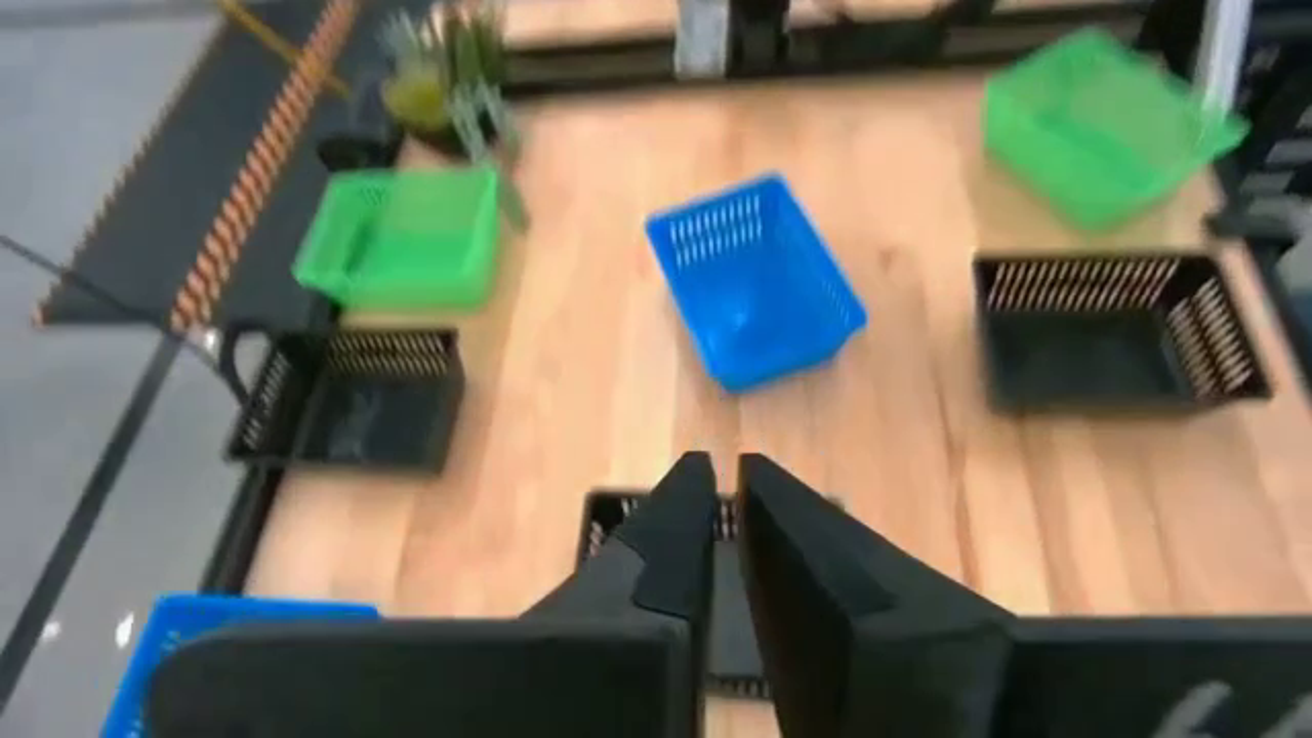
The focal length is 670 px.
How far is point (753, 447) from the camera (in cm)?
46.6
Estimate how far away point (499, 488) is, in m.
0.477
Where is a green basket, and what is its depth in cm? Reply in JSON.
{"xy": [1103, 132], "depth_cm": 54.3}
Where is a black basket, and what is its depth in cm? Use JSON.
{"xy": [353, 402], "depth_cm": 51.9}
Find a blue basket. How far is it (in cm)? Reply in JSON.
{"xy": [771, 310], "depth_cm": 51.8}
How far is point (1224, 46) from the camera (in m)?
0.513
